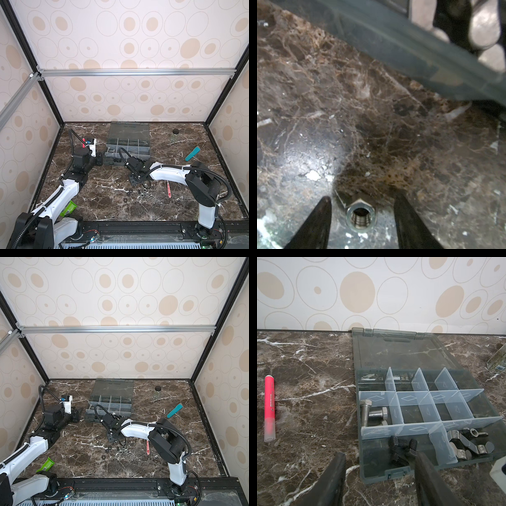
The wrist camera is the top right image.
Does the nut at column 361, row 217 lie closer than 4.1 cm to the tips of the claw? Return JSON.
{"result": true}

